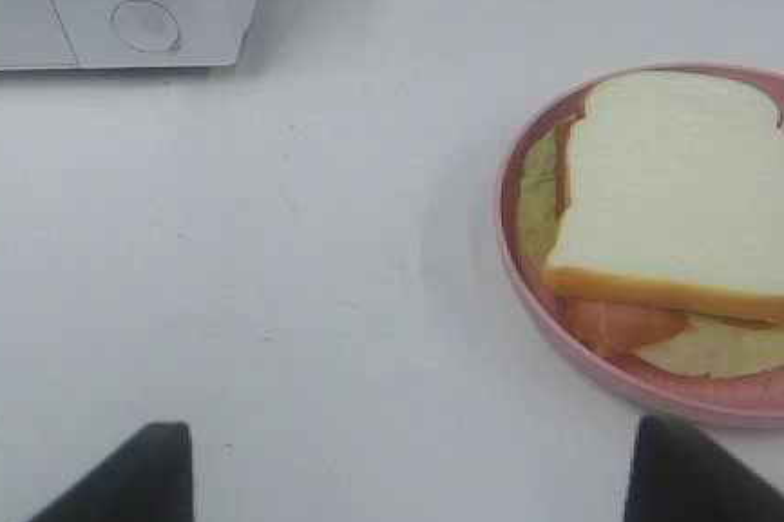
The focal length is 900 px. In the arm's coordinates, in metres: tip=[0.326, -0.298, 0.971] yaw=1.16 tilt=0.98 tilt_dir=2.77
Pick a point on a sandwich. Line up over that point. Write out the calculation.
Sandwich: at (678, 214)
Going straight down, the gripper lands: below the picture
Offset right in the picture: about 0.111 m
Offset up in the picture: about 0.194 m
Picture right, in the arm's axes = (cos(yaw), sin(yaw)) = (cos(1.16), sin(1.16)) = (0.399, 0.917)
Picture up, in the arm's axes = (-sin(yaw), cos(yaw)) = (-0.917, 0.399)
Move = offset right * picture right + offset up * picture up = 0.111 * (0.399, 0.917) + 0.194 * (-0.917, 0.399) = (-0.134, 0.179) m
New position = tip + move = (0.326, -0.298) + (-0.134, 0.179) = (0.192, -0.119) m
Distance to move = sqrt((-0.134)^2 + 0.179^2) = 0.224 m
Lined up before moving (within 0.02 m)? 0.224 >= 0.02, so no
